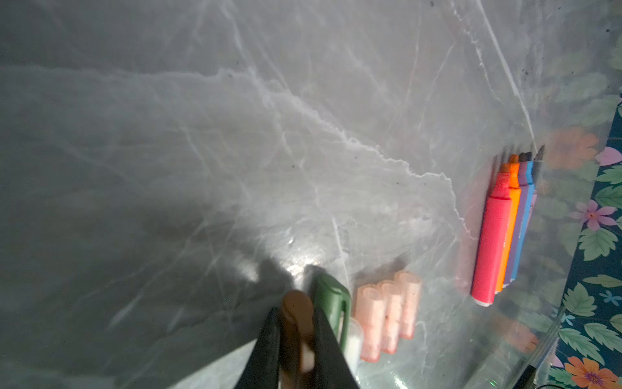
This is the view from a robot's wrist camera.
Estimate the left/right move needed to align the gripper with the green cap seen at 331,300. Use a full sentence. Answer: I need to move sideways to line up with the green cap seen at 331,300, and the move is 0.6 inches right.
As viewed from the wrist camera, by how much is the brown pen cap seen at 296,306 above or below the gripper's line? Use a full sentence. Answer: The end-effector-frame vertical offset from the gripper line to the brown pen cap seen at 296,306 comes out to 0.5 inches up.
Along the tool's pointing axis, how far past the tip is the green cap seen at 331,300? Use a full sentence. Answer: Ignoring sideways offset, the green cap seen at 331,300 is ahead of the fingertips along the gripper's axis by 0.2 inches.
